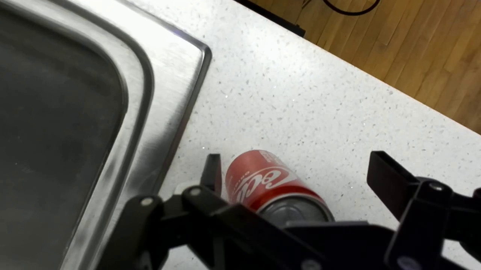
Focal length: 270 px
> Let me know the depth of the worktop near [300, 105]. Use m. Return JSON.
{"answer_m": 0.250}
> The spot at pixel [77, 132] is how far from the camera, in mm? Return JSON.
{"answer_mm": 340}
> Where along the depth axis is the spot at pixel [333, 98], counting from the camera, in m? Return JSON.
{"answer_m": 0.253}
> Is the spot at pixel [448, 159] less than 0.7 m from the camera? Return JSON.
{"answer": true}
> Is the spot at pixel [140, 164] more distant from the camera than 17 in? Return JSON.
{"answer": false}
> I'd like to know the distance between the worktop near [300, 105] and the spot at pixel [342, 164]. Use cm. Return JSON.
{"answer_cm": 7.4}
